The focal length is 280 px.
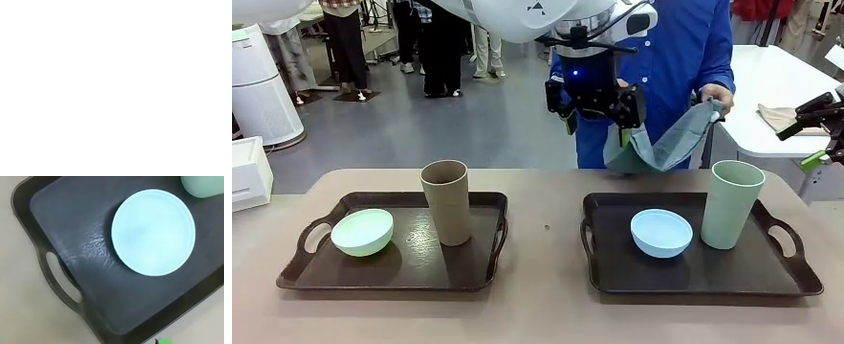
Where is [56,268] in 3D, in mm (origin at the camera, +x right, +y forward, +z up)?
(-79, 392, -12)

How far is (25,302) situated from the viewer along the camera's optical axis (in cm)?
39.2

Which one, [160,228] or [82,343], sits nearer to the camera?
[160,228]

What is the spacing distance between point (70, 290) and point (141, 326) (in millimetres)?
121

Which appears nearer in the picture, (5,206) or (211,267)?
(5,206)

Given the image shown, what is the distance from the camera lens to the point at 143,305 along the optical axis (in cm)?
41.4

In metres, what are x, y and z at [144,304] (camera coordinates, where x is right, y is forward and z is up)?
(0.050, 0.415, -0.066)

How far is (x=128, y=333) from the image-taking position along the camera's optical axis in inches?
16.23

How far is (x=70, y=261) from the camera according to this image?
1.300ft

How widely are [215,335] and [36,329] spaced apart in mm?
296

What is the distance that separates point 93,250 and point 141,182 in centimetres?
12.6

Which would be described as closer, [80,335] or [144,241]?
[144,241]

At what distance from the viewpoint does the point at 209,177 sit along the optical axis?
0.326m

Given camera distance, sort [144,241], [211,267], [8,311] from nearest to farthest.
1. [144,241]
2. [8,311]
3. [211,267]

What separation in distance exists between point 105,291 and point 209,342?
0.201 meters

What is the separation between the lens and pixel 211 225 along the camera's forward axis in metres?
0.425

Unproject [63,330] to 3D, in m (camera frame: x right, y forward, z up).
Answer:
(-0.072, 0.402, -0.106)

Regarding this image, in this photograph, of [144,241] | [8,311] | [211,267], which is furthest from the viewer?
[211,267]

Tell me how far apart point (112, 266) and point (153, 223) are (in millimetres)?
92

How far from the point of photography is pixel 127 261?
35.2 centimetres

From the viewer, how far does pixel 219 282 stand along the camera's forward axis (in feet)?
1.343

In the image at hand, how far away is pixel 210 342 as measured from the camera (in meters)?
0.440

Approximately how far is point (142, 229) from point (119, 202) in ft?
0.235
